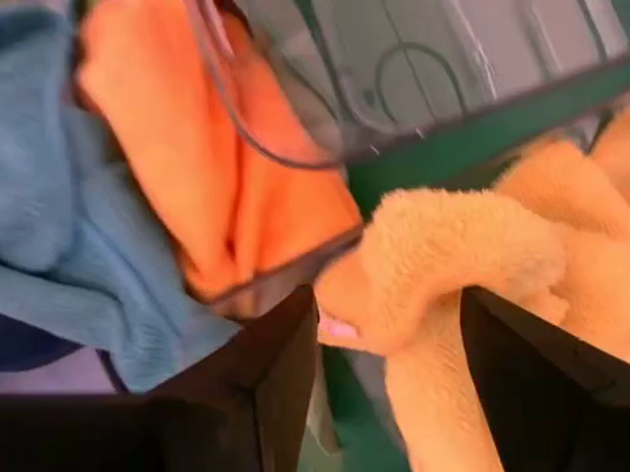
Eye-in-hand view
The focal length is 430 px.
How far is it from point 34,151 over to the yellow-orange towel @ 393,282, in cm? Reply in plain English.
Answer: 17 centimeters
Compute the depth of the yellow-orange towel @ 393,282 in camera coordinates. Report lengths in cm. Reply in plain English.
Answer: 11 centimeters from the camera.
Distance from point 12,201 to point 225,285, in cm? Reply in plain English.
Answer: roughly 9 centimeters
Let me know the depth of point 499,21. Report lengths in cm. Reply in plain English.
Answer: Around 20 centimeters.
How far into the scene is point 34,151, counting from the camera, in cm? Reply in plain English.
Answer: 19 centimeters, roughly.
